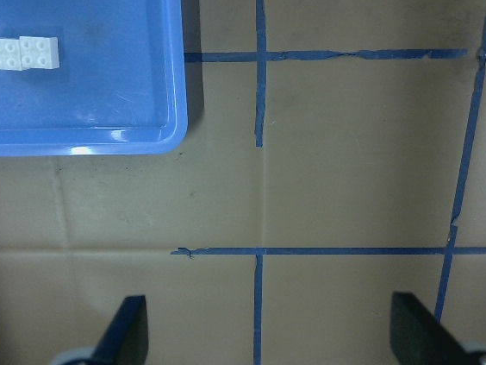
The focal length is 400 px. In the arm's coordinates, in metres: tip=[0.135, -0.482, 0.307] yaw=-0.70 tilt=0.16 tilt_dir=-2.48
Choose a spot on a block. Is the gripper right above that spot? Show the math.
Block: pixel (39, 50)
Where the gripper would land: (256, 140)
Offset right in the picture ≈ -0.227 m
Offset up in the picture ≈ 0.105 m
Picture right, in the arm's axes = (cos(yaw), sin(yaw)) = (cos(-0.70), sin(-0.70)) = (0.765, -0.644)
Picture up, in the arm's axes = (-sin(yaw), cos(yaw)) = (0.644, 0.765)
Move = offset right * picture right + offset up * picture up = -0.227 * (0.765, -0.644) + 0.105 * (0.644, 0.765) = (-0.106, 0.227) m
New position = tip + move = (0.135, -0.482) + (-0.106, 0.227) = (0.029, -0.255) m
Length of the move = sqrt((-0.106)^2 + 0.227^2) = 0.251 m
Lined up (within 0.02 m)? 0.251 >= 0.02, so no
